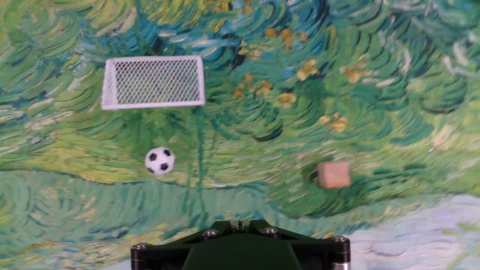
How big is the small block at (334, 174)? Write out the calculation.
Physical size ≈ 3.9 cm
Opposite edges: (318, 176), (348, 173)
Size in pixels = √((348 - 318)² + (176 - 173)²) = 30 px
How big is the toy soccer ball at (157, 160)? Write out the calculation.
Physical size ≈ 3.5 cm
Opposite edges: (145, 160), (174, 160)
Size in pixels = 174 - 145 = 29 px
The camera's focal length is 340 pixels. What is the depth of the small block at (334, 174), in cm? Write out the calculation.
Depth = focal length · physical size / size in pixels = 340 · 3.9 / 30 = 44.2 cm
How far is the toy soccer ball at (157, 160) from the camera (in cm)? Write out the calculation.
Depth = focal length · physical size / size in pixels = 340 · 3.5 / 29 = 41.0 cm
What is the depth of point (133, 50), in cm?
43.8
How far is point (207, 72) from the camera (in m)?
0.446
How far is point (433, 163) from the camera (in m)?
0.471
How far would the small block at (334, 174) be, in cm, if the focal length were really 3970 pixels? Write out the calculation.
Depth = focal length · physical size / size in pixels = 3970 · 3.9 / 30 = 516.1 cm
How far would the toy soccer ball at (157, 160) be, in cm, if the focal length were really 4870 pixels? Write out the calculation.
Depth = focal length · physical size / size in pixels = 4870 · 3.5 / 29 = 587.8 cm
